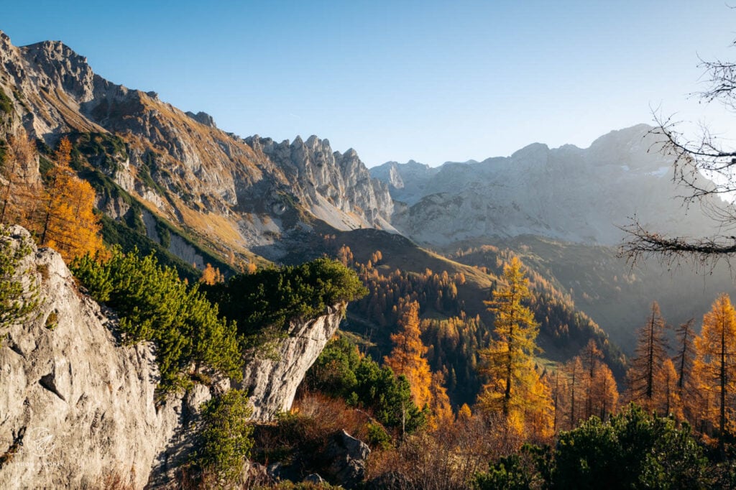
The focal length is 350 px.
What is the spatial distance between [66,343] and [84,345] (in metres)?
0.60

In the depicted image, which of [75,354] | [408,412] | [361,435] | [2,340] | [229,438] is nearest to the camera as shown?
[2,340]

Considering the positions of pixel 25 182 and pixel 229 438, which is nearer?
pixel 229 438

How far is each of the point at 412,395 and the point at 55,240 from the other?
36.4 m

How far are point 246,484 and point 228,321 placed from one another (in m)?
6.50

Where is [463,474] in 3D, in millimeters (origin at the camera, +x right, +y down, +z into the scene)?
(2893, 6975, 10547)

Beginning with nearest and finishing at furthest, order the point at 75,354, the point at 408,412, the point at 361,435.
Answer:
the point at 75,354 < the point at 361,435 < the point at 408,412

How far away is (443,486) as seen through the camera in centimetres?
981

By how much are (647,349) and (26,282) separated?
1793 inches

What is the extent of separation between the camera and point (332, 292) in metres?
18.0

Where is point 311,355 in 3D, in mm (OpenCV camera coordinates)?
(-3031, 5928, 18656)

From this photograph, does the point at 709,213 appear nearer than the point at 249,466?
Yes

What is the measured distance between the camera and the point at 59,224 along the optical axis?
3347cm

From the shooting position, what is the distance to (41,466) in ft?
22.9

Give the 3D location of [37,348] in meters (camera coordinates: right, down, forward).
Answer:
(-6.84, 2.14, 7.19)

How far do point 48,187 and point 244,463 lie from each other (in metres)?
37.5

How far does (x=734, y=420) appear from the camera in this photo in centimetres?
2922

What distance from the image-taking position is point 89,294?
9477mm

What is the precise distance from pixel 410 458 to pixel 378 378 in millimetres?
10565

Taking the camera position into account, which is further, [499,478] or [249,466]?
[249,466]

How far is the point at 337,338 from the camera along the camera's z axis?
31.8 m

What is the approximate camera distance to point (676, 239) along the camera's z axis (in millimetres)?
6898

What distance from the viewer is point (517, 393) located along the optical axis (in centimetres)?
2442
